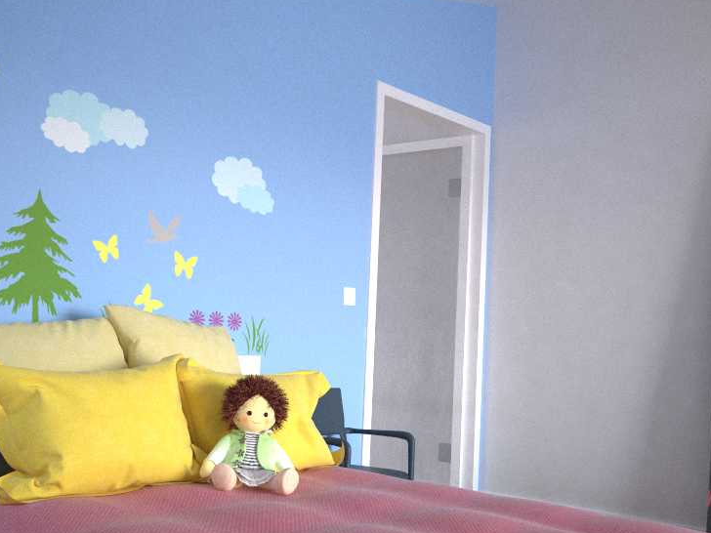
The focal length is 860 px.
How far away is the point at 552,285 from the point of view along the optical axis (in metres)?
4.66

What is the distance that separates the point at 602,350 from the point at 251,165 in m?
2.09

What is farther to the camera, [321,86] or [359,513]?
[321,86]

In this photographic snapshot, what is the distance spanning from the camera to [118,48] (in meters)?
3.05

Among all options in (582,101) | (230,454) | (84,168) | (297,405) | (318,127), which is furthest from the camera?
(582,101)

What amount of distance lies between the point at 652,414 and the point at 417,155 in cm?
197

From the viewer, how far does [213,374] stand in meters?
2.58

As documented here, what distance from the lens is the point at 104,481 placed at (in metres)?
2.15

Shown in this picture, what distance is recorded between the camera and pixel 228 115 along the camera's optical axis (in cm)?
344

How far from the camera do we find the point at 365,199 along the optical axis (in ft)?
13.4

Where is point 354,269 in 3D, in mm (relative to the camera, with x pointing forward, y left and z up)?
(4012, 8, -17)

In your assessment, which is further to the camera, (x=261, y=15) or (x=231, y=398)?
(x=261, y=15)

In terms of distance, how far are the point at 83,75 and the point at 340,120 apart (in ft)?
4.39

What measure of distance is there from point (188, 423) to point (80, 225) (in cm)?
84

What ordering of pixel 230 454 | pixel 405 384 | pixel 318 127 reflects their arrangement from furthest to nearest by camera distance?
pixel 405 384 → pixel 318 127 → pixel 230 454

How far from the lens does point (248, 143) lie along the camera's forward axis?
3.52 metres

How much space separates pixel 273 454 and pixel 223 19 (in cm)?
184

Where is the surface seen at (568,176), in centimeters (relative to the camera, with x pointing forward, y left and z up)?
(466, -113, 48)

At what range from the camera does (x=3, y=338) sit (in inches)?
96.2

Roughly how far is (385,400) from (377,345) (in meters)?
0.34

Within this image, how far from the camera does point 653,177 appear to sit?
14.3 feet

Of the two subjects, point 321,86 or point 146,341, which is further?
point 321,86

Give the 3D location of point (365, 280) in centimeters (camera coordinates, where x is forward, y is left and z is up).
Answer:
(408, -5, -7)
